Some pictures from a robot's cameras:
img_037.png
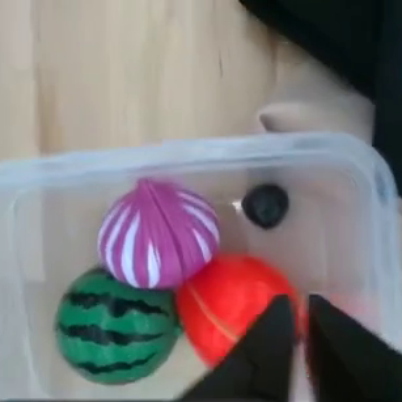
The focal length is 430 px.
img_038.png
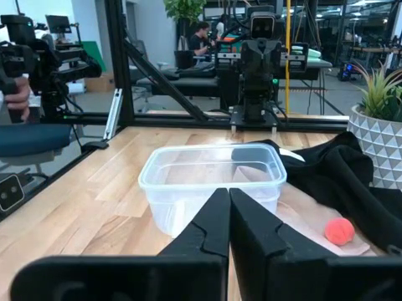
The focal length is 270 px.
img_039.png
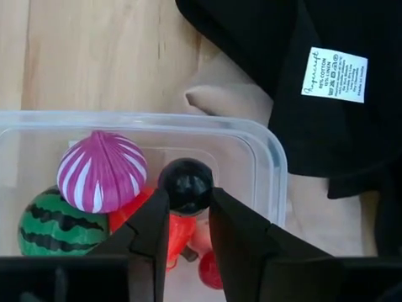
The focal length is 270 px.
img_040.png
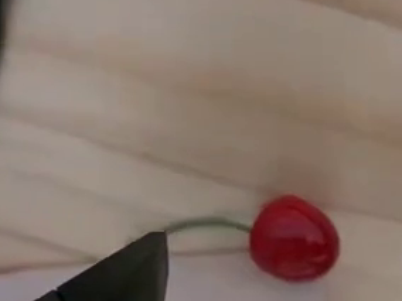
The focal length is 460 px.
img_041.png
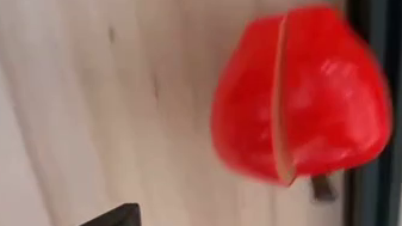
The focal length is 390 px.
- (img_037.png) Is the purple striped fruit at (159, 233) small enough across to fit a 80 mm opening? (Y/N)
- Y
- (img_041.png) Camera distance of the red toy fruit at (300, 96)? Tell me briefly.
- Close to 114 mm.
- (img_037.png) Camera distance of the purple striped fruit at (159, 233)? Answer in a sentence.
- The depth is 172 mm.
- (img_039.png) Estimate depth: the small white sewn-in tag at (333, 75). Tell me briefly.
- 142 mm from the camera.
